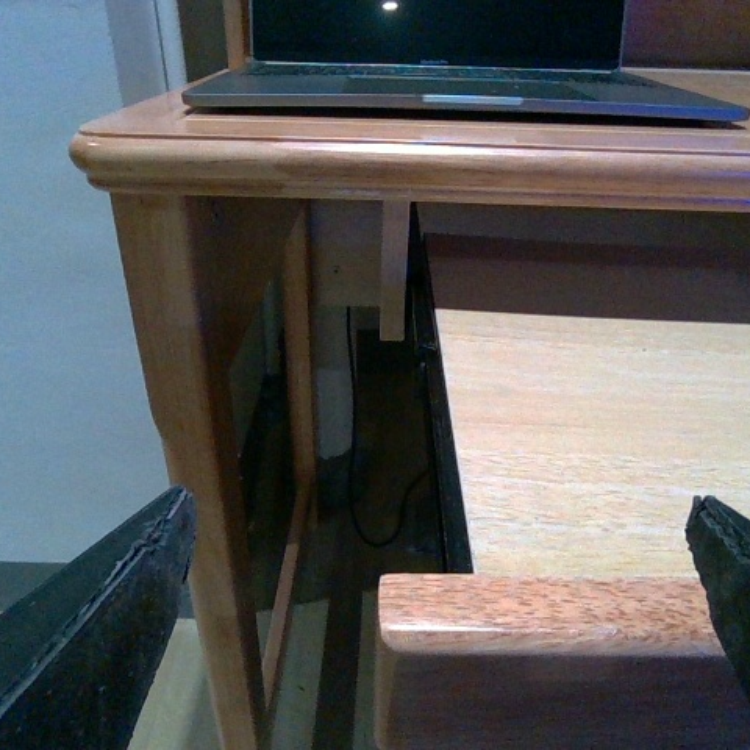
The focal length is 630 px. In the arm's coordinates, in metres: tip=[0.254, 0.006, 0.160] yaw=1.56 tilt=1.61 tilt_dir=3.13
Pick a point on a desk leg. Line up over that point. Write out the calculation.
Desk leg: pixel (200, 257)
Going straight down, the gripper lands at: (417, 749)
Gap right in the picture: about -0.104 m
Gap up in the picture: about 0.234 m
Picture right, in the arm's axes = (cos(yaw), sin(yaw)) = (cos(1.56), sin(1.56)) = (0.011, 1.000)
Picture up, in the arm's axes = (-sin(yaw), cos(yaw)) = (-1.000, 0.011)
Move = gap right * picture right + gap up * picture up = -0.104 * (0.011, 1.000) + 0.234 * (-1.000, 0.011) = (-0.235, -0.101) m
New position = tip + move = (0.254, 0.006) + (-0.235, -0.101) = (0.019, -0.095) m
Distance to move = sqrt((-0.235)^2 + (-0.101)^2) = 0.256 m
Lined up before moving (within 0.02 m)? 0.256 >= 0.02, so no
